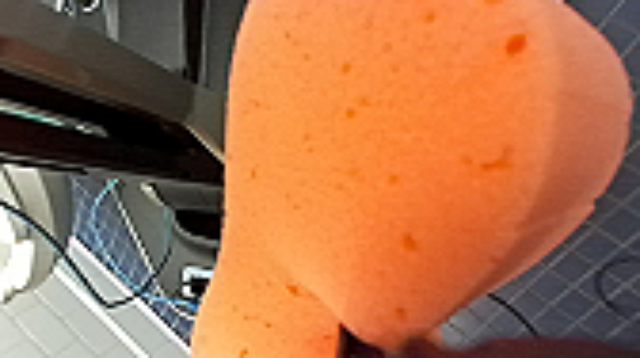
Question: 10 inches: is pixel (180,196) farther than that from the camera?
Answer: yep

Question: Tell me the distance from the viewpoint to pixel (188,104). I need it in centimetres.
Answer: 24 centimetres, roughly.

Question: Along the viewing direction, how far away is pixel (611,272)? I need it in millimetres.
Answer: 569 millimetres, roughly.

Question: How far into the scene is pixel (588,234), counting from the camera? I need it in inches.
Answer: Maybe 22 inches.

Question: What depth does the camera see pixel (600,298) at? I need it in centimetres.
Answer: Somewhere near 59 centimetres.

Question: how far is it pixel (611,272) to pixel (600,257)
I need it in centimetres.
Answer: They're about 3 centimetres apart.

